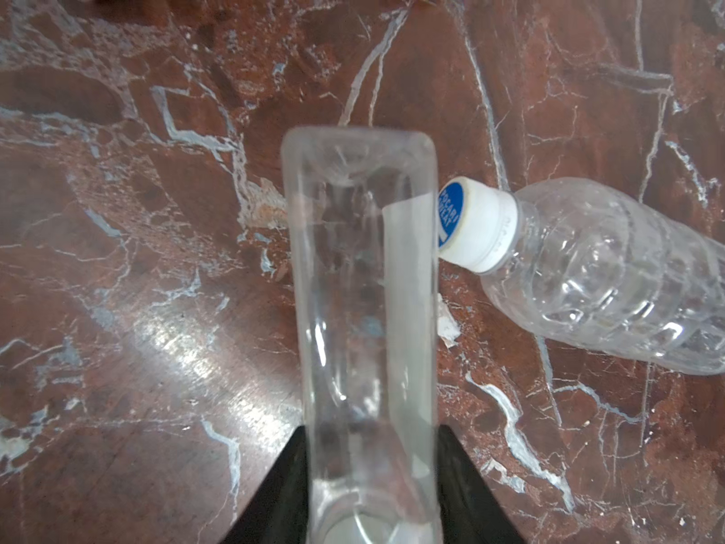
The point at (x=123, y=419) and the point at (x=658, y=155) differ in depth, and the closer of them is the point at (x=123, y=419).
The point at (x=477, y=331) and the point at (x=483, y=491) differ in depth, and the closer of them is the point at (x=483, y=491).
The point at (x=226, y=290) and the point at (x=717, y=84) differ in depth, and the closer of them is the point at (x=226, y=290).
